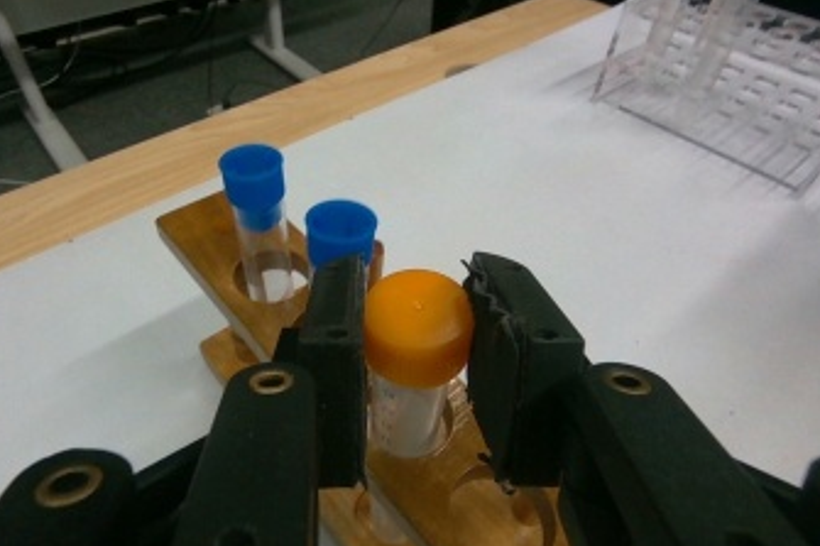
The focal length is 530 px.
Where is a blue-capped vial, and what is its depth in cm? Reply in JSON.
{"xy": [253, 162], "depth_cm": 13.6}
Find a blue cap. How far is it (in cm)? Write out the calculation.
Location: (339, 219)
Endpoints: (307, 233), (373, 233)
Apparent span = 373 - 307 = 66 px
Actual span ≈ 1.3 cm
Distance from the camera = focal length × actual span / apparent span = 530 × 1.3 / 66 = 10.4 cm
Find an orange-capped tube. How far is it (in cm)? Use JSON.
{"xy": [419, 324], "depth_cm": 8.6}
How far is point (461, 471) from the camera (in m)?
0.104
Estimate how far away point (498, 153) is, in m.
0.355
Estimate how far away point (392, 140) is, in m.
0.363
